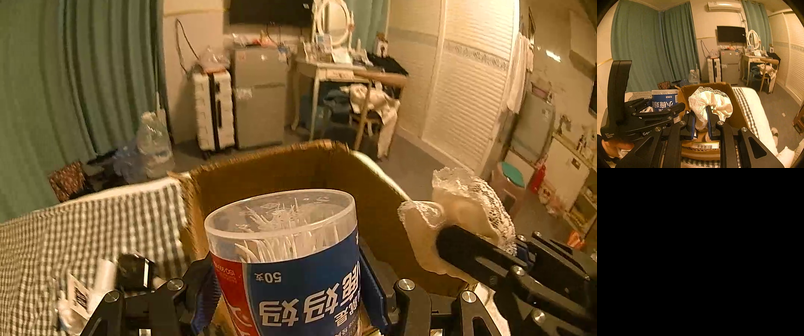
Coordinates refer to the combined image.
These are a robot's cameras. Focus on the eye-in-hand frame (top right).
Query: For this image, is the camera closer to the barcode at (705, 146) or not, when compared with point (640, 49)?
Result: Yes
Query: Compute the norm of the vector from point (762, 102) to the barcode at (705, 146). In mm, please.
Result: ~1380 millimeters
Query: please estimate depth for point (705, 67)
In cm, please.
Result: ~203.3 centimeters
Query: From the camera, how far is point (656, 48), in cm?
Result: ~155.9 centimeters
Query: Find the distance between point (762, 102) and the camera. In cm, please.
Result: ~104.2 centimeters
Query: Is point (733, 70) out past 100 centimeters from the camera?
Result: Yes
